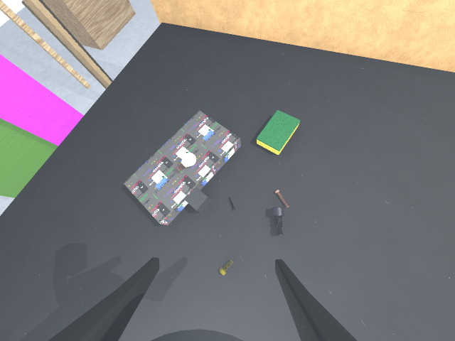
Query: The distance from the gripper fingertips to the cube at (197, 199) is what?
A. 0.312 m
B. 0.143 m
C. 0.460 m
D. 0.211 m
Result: D
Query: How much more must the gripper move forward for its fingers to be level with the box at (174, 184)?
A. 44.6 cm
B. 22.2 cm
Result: B
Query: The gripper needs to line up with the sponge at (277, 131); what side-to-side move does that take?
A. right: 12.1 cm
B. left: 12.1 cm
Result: A
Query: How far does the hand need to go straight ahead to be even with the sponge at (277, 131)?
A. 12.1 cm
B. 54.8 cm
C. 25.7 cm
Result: C
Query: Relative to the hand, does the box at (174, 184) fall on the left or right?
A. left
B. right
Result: A
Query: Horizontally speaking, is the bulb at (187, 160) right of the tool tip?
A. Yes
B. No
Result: B
